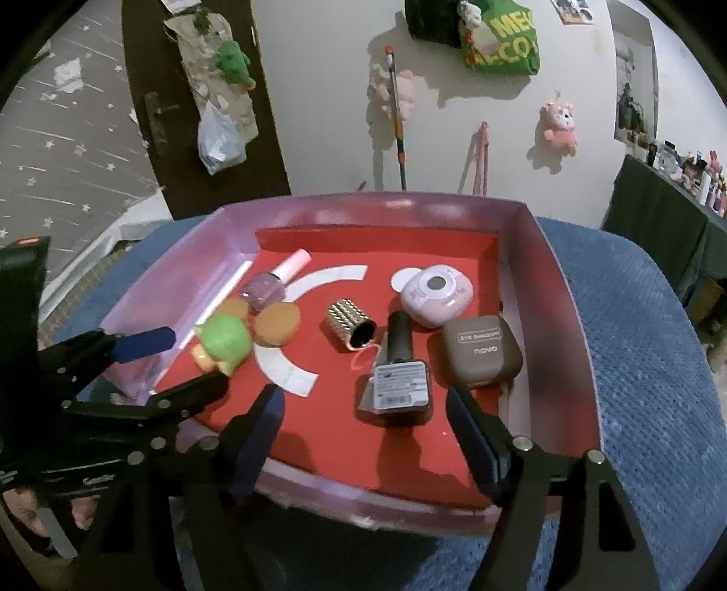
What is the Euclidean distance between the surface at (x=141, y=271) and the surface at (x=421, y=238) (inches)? Estimated: 17.6 in.
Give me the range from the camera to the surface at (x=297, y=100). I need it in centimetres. Roughly 107.5 cm.
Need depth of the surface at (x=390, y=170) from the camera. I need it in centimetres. Roughly 126.9 cm from the viewpoint.
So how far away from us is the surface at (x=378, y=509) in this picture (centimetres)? Estimated at 11.1 cm.
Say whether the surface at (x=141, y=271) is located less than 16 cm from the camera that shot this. no
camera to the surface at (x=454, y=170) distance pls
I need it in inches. 46.0 in, roughly.
